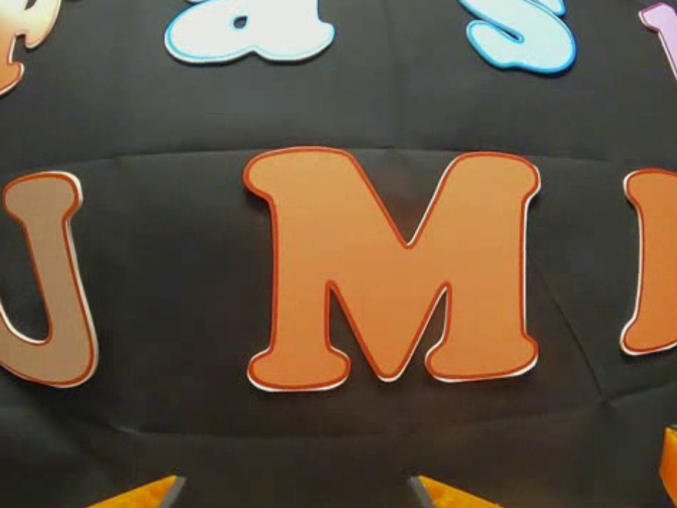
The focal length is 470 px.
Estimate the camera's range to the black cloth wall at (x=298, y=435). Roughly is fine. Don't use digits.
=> fifty-two centimetres
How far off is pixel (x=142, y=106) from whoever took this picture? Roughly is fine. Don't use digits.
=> fifty centimetres
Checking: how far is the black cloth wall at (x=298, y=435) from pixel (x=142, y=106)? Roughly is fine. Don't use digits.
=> fifty centimetres
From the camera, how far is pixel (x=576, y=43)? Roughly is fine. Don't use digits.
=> fifty-six centimetres
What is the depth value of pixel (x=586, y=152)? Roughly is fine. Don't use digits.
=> fifty-five centimetres
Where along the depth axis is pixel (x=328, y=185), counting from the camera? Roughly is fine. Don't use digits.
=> fifty-one centimetres
